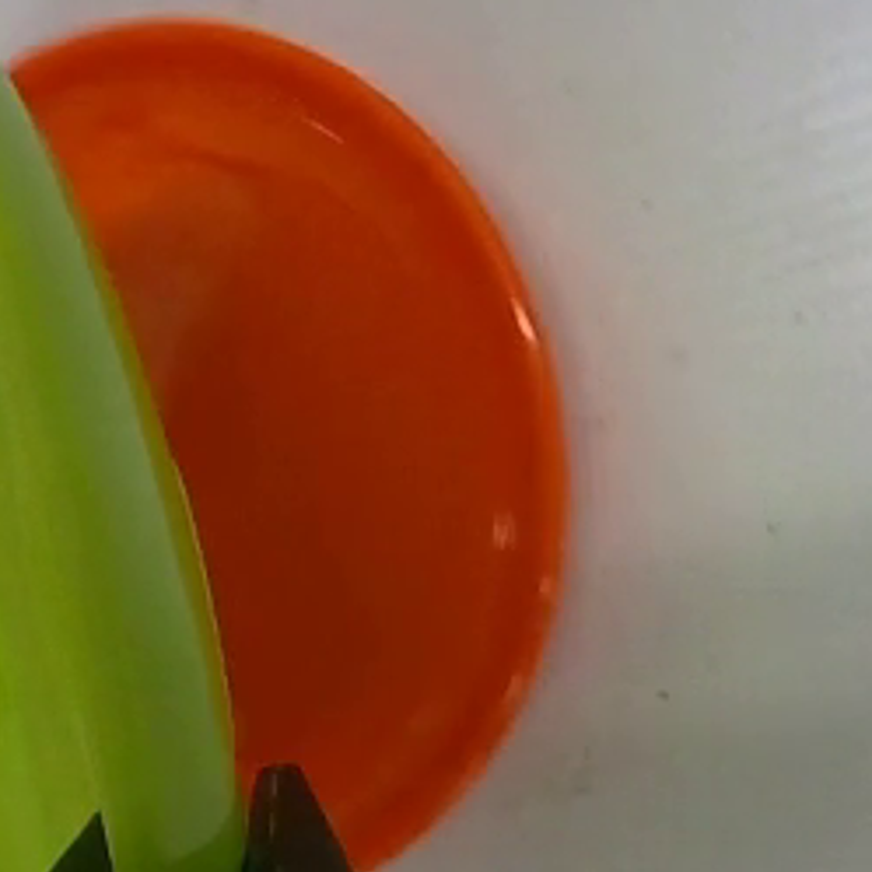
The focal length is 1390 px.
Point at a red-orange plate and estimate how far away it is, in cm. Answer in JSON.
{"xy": [351, 432], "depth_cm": 22.2}
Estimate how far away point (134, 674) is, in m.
0.11
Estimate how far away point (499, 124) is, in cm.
20.8
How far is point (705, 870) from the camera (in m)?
0.21
